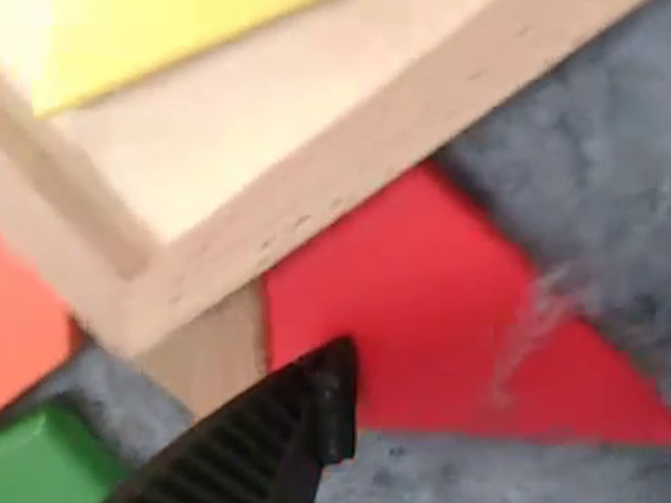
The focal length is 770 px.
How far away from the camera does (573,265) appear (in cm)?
11.7

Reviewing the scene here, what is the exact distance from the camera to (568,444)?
5.29 inches

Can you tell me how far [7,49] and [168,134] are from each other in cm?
2.3

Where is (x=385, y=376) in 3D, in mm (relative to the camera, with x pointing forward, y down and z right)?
(123, 20, 8)

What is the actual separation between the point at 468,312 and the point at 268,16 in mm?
52

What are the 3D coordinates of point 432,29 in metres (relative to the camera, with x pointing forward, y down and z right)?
(0.102, -0.030, 0.013)

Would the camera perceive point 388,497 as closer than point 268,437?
No

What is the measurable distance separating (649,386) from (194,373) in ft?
0.234

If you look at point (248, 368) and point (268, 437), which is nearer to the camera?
point (268, 437)

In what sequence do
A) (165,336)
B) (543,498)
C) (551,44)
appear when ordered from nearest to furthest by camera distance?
1. (551,44)
2. (165,336)
3. (543,498)

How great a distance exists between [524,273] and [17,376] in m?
0.080

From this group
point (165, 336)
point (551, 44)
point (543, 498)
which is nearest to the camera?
point (551, 44)

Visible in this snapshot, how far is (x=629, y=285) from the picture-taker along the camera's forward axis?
4.65 inches

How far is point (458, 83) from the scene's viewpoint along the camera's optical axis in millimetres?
100

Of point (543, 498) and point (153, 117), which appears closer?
point (153, 117)

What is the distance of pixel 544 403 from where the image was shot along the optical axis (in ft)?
0.400

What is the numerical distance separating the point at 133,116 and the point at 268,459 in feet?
0.166

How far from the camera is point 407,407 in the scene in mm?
125

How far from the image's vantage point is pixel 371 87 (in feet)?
0.347

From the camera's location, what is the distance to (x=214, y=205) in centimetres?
11.5

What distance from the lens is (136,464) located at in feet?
0.457

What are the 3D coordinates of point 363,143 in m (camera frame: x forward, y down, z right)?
(0.106, -0.015, 0.004)
